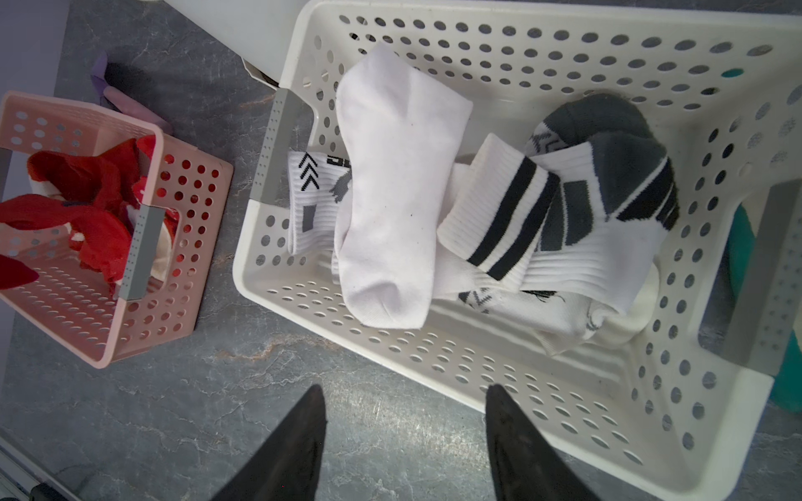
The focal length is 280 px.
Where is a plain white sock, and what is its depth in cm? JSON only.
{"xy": [402, 117], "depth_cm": 18.5}
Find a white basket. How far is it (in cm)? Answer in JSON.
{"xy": [653, 409], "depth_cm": 16.3}
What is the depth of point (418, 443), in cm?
24.2
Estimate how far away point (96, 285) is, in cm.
36.5
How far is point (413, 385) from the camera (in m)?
0.247
